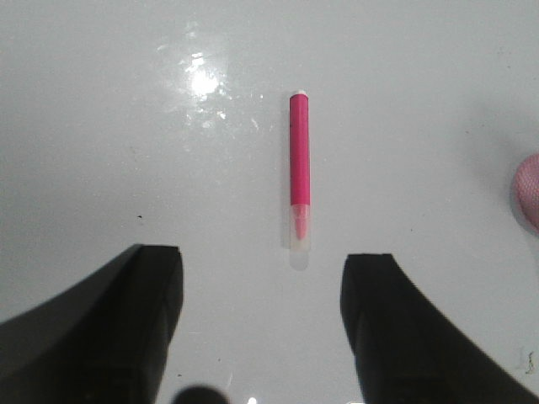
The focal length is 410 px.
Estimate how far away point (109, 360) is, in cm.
7.5
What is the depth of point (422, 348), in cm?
7.8
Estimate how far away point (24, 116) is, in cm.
31.9
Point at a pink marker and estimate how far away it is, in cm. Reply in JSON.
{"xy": [300, 172], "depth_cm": 32.0}
